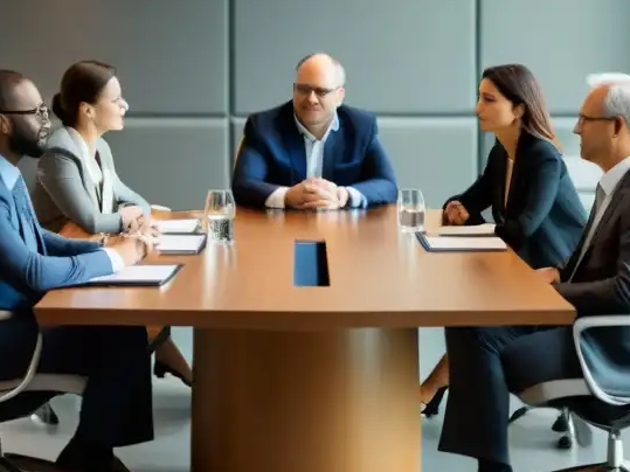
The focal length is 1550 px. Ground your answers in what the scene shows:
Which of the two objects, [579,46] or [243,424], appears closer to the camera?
[243,424]

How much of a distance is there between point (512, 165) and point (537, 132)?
17cm

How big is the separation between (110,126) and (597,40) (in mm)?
4406

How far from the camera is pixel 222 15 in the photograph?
8.81 m

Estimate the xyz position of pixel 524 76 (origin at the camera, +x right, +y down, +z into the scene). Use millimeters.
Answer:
(659, -502, 4868)

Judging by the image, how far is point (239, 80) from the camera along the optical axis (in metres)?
8.86

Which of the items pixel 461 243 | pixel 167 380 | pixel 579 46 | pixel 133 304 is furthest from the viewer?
pixel 579 46

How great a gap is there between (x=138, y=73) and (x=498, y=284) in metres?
5.38

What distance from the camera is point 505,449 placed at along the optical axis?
4041 millimetres

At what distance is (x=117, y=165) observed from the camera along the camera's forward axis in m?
8.98

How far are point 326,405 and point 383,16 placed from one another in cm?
521

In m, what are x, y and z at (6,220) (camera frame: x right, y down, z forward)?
(-0.77, -0.04, 3.90)

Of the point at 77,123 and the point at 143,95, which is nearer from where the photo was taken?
the point at 77,123

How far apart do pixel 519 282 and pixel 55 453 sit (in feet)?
5.98

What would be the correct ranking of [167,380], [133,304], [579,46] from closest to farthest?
1. [133,304]
2. [167,380]
3. [579,46]

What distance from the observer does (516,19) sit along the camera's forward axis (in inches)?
347

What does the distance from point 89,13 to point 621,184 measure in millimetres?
5379

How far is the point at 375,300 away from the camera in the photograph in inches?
139

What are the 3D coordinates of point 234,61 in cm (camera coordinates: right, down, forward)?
(-46, -100, 885)

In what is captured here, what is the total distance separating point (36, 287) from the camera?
379cm

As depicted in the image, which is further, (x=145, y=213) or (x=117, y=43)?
(x=117, y=43)

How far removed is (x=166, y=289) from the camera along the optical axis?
372 cm

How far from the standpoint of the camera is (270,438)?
3916 millimetres
